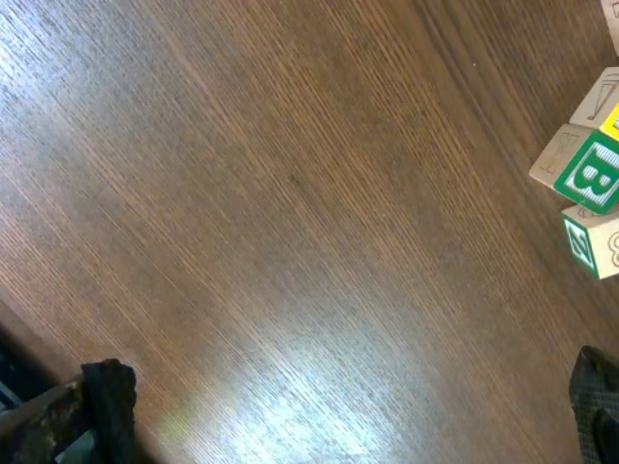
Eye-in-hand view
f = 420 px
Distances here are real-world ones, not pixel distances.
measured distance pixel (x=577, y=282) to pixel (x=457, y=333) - 7.4 centimeters
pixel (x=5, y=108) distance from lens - 23.8 centimeters
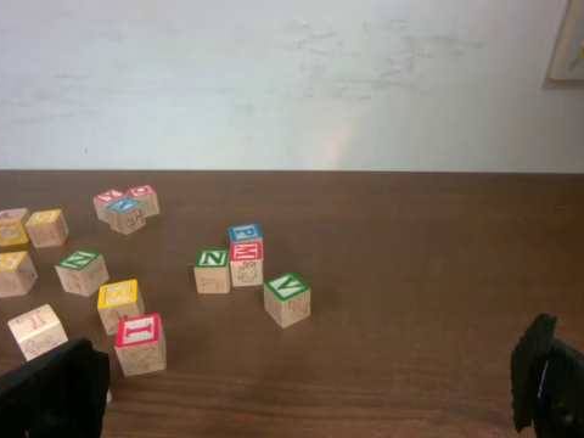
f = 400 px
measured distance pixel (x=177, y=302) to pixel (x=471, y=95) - 49.7 centimeters
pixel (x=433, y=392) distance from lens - 28.2 centimeters
